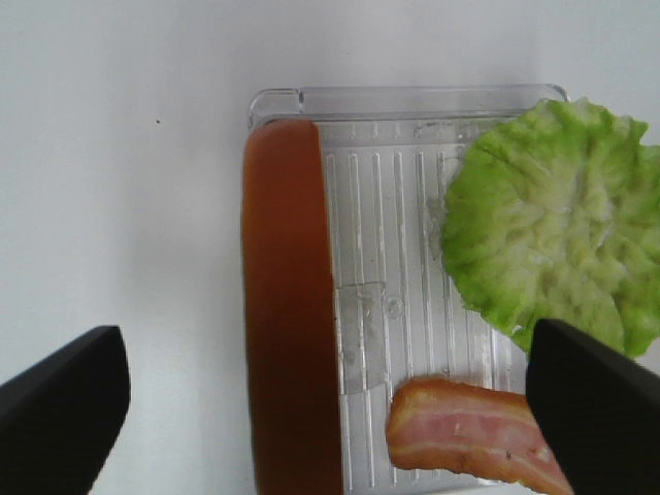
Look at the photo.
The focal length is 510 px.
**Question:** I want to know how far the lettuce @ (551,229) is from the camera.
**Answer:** 0.218 m.

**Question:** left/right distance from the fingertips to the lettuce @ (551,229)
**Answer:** Right: 0.097 m.

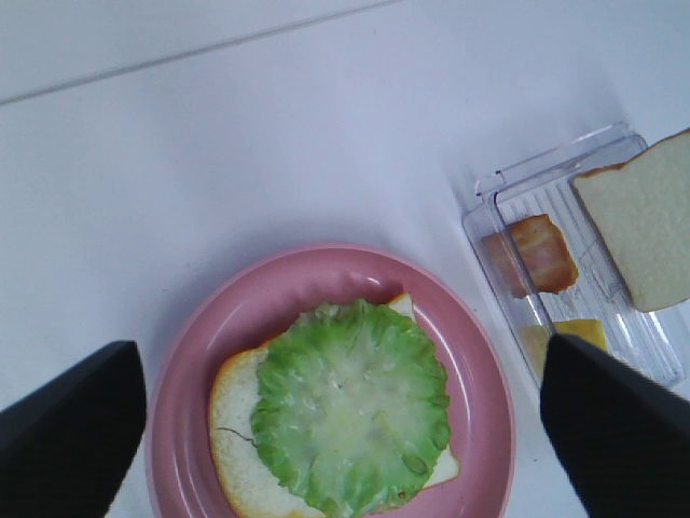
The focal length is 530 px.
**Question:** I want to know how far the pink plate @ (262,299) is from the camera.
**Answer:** 0.315 m.

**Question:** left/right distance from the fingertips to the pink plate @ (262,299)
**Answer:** Left: 0.045 m.

